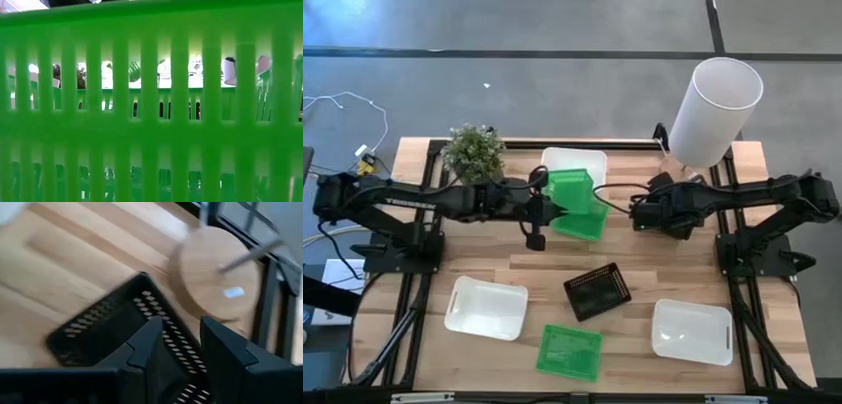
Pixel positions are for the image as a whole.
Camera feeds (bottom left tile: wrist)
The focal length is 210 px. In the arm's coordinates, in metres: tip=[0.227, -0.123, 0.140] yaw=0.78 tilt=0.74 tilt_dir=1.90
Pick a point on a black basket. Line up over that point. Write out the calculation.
Black basket: at (108, 333)
Where the gripper would land: (122, 340)
Error right in the picture ≈ -0.017 m
Error up in the picture ≈ 0.007 m
Picture right, in the arm's axes = (cos(yaw), sin(yaw)) = (cos(0.78), sin(0.78)) = (0.711, 0.703)
Picture up, in the arm's axes = (-sin(yaw), cos(yaw)) = (-0.703, 0.711)
Move = error right · picture right + error up · picture up = -0.017 · (0.711, 0.703) + 0.007 · (-0.703, 0.711) = (-0.017, -0.007) m
Target = tip + move = (0.227, -0.123) + (-0.017, -0.007) = (0.210, -0.130) m
Distance to move = √((-0.017)² + (-0.007)²) = 0.018 m
Lined up already (within 0.02 m)? 0.018 < 0.02, so yes
